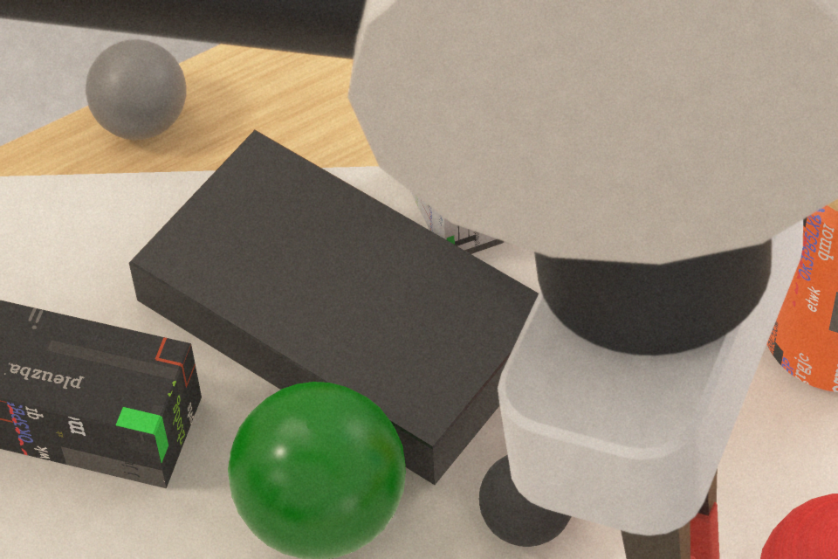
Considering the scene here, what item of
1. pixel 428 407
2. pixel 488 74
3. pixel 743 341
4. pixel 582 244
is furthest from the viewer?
pixel 428 407

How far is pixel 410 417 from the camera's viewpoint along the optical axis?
36.90 inches

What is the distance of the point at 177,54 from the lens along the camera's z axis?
1.868m

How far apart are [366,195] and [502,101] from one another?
0.515 meters

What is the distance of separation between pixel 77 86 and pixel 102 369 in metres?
0.942

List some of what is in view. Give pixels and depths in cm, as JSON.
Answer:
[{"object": "box", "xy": [337, 296], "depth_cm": 96.9}]

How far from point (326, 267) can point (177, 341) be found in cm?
7.1

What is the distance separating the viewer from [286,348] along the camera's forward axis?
3.138 feet

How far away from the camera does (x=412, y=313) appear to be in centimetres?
96.4

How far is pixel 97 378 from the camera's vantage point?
0.936 meters

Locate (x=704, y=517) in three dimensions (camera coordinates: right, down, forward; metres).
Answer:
(0.082, 0.069, 0.707)

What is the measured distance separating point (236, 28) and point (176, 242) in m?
0.494

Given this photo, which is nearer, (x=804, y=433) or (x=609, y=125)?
(x=609, y=125)

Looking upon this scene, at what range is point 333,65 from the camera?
3.527ft

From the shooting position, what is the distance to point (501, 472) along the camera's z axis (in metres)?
0.918

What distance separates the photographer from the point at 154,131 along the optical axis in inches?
40.79

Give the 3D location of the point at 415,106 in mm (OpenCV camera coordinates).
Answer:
(-1, -34, 487)

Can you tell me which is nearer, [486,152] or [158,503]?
[486,152]
